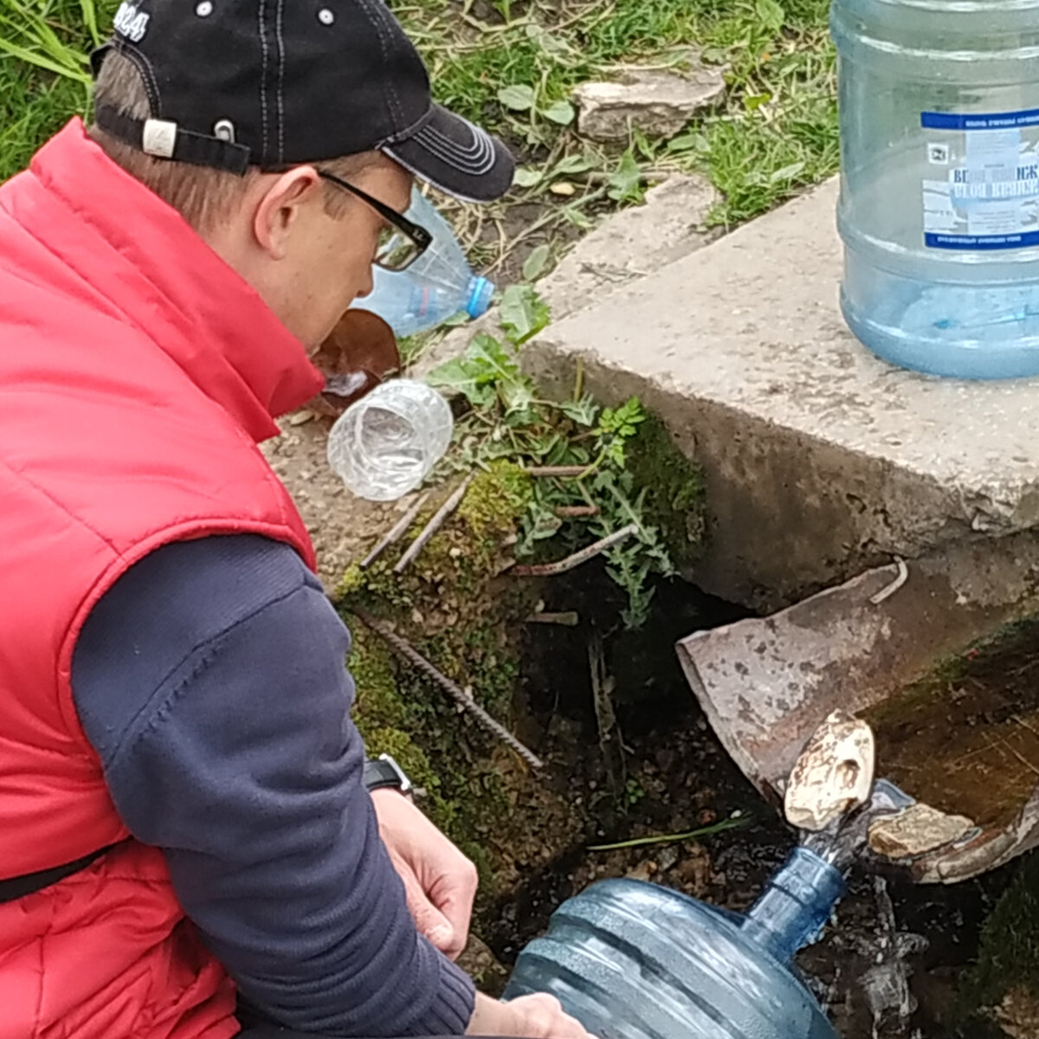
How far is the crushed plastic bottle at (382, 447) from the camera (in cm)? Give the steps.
Edges: (437, 390), (346, 488)
Actual size ≈ 23.4 cm
Size in pixels = √((437 - 346)² + (488 - 390)²) = 134 px
Focal length ≈ 1560 px
Depth = focal length · actual size / size in pixels = 1560 · 23.4 / 134 = 272.4 cm
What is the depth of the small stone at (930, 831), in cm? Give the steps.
Edges: (869, 847), (963, 816)
Actual size ≈ 14.5 cm
Size in pixels = √((963 - 869)² + (847 - 816)²) = 99 px
Depth = focal length · actual size / size in pixels = 1560 · 14.5 / 99 = 228.5 cm
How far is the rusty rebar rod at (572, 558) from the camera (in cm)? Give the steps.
Edges: (517, 576), (638, 531)
Actual size ≈ 21.9 cm
Size in pixels = √((638 - 517)² + (576 - 531)²) = 129 px
Depth = focal length · actual size / size in pixels = 1560 · 21.9 / 129 = 264.8 cm
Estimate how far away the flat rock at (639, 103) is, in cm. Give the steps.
Edges: (575, 104), (725, 89)
Actual size ≈ 36.3 cm
Size in pixels = √((725 - 575)² + (104 - 89)²) = 151 px
Depth = focal length · actual size / size in pixels = 1560 · 36.3 / 151 = 375.0 cm
